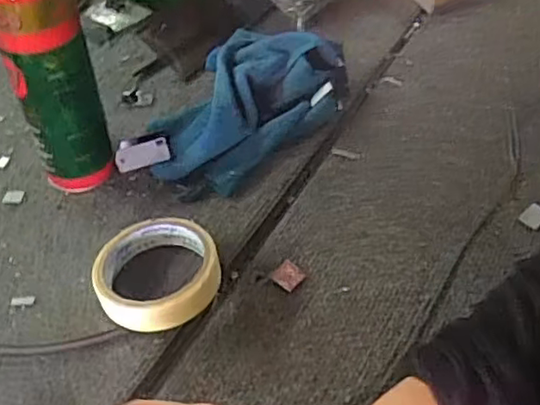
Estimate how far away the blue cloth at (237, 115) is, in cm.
60.1
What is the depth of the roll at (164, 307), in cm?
46.7
